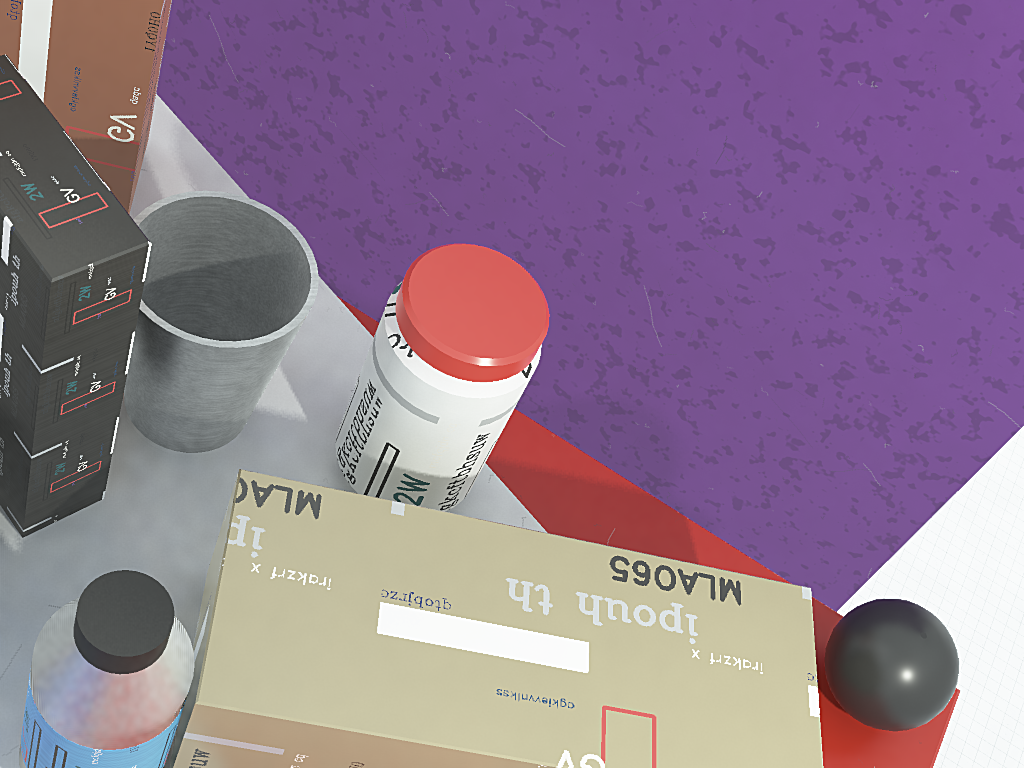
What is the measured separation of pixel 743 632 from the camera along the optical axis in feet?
1.99

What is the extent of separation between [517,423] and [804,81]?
276mm

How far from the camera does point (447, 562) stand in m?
0.58

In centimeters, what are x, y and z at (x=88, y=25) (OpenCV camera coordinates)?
(-16.9, -14.3, 63.1)

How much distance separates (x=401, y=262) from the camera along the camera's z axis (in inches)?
43.98

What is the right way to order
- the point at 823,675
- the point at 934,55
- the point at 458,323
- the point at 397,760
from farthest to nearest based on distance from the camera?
the point at 934,55
the point at 823,675
the point at 458,323
the point at 397,760

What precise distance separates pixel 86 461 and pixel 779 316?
1.659ft

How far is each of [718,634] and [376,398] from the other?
16.4 cm

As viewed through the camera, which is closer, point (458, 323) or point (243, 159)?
point (458, 323)

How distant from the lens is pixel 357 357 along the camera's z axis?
2.388 ft

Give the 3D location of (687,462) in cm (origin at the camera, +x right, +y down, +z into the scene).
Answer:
(12.4, 5.5, 111.5)

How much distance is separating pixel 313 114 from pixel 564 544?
540mm

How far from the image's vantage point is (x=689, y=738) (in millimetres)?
572

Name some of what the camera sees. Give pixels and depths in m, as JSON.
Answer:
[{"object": "ball", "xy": [891, 664], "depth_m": 0.658}, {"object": "bottle", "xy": [108, 678], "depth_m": 0.500}]

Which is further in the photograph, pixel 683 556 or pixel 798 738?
pixel 683 556

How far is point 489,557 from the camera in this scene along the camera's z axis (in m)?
0.59

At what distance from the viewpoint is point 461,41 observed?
0.96 meters

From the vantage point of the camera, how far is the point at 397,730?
54.0 centimetres
